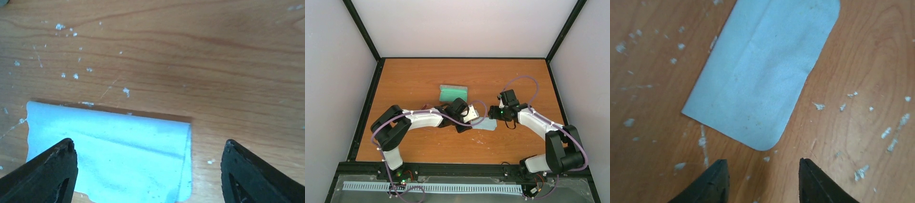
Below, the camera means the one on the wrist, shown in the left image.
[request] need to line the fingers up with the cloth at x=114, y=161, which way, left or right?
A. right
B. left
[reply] B. left
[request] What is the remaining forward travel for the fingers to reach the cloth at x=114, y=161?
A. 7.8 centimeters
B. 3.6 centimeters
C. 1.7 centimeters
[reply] B. 3.6 centimeters
